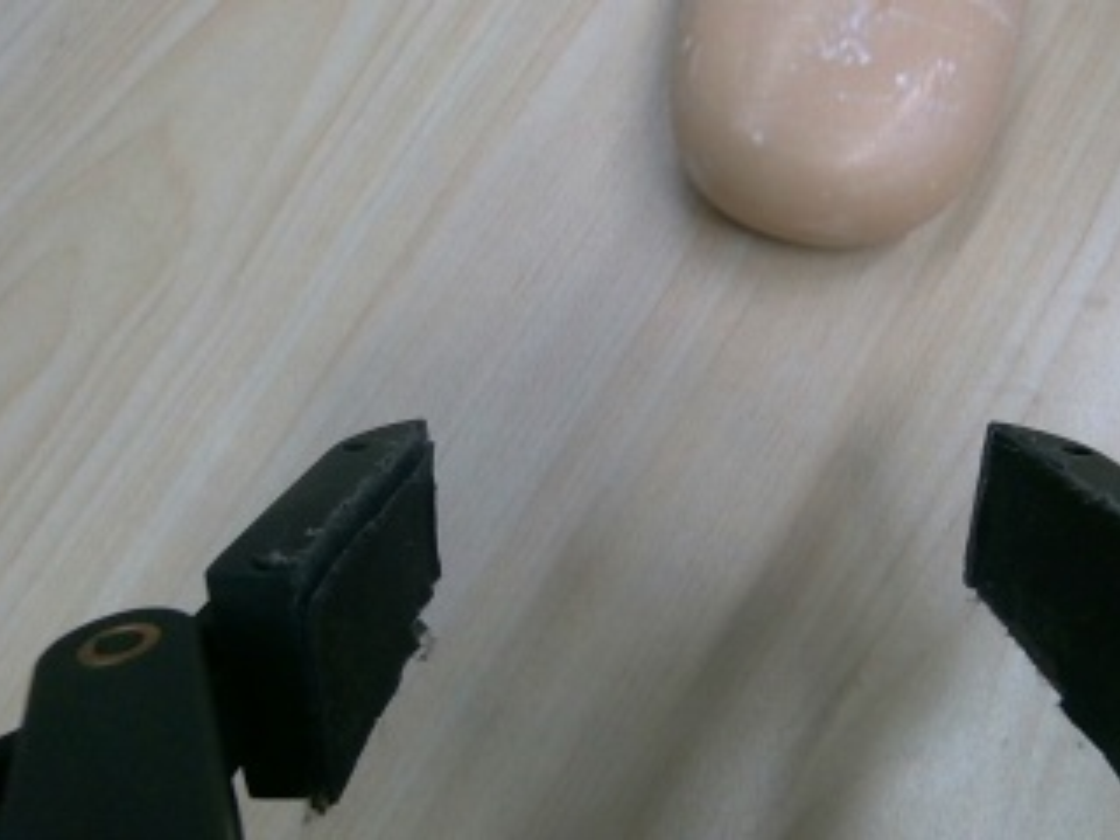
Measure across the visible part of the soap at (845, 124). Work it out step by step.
True size ≈ 5.3 cm
Edges: (673, 124), (995, 124)
Apparent size = 995 − 673 = 322 px
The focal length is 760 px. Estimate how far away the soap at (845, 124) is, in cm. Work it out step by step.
Depth = focal length × true size / apparent size = 760 × 5.3 / 322 = 12.5 cm
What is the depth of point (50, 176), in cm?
15.6
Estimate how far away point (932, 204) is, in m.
0.125
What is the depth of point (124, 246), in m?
0.152
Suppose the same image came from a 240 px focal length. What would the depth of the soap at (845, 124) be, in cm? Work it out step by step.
Depth = focal length × true size / apparent size = 240 × 5.3 / 322 = 4.0 cm
